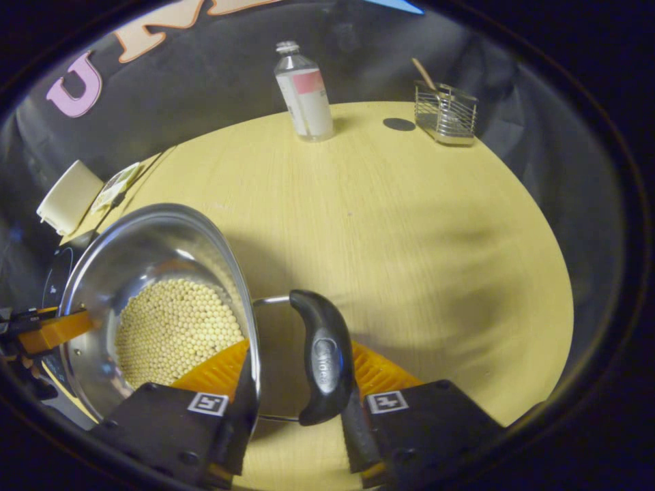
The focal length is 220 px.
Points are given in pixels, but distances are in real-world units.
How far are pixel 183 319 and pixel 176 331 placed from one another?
0.016 meters

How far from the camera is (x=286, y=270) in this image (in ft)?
0.620

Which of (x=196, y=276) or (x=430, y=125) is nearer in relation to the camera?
(x=196, y=276)

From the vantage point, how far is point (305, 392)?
12.8cm

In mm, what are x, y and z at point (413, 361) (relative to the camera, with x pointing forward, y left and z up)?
(135, -68, -97)

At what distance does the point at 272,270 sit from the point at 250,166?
0.637 ft

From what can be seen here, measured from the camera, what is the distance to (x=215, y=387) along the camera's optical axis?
0.069m

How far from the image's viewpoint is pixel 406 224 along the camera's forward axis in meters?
0.201

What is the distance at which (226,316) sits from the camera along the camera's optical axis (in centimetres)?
16.6

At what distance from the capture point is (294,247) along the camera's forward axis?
0.201m

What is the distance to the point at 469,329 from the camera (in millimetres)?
140

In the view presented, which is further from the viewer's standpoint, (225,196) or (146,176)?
(146,176)

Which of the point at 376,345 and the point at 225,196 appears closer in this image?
the point at 376,345

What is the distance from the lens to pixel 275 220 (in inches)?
8.71

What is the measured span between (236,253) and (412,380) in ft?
0.636

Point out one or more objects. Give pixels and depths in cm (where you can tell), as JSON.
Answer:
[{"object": "wire holder", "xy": [445, 112]}, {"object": "pot", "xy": [143, 252], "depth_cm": 17.0}, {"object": "bottle", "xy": [303, 92], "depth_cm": 21.6}]

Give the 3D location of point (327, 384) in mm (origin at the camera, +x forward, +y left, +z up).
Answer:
(80, -3, -71)

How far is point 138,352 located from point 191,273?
0.430 ft
